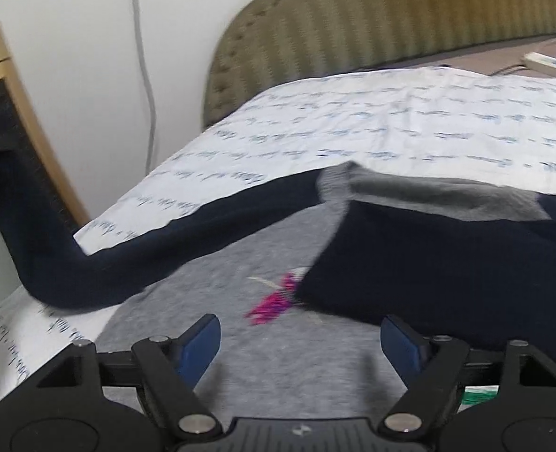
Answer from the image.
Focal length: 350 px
### Is it the case that pixel (x=37, y=355) is closer to the camera than pixel (x=555, y=375)? Write 1 for yes and 0 for no.
0

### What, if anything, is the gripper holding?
The gripper doesn't seem to be holding anything.

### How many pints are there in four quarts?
Eight pints

### Can you tell how far pixel (x=498, y=107) is from the camera? (Unit: inches) Digits only.
15.8

### Is the olive padded headboard located at (x=398, y=3) farther from the camera than the spot located at (x=553, y=64), or is it the other way around?
olive padded headboard

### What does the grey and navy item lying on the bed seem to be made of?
Soft fabric

### How far back is pixel (x=491, y=86) relative to pixel (x=370, y=366), as seen by the camera? (Unit: inches) Digits only.
11.7

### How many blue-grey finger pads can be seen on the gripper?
Two

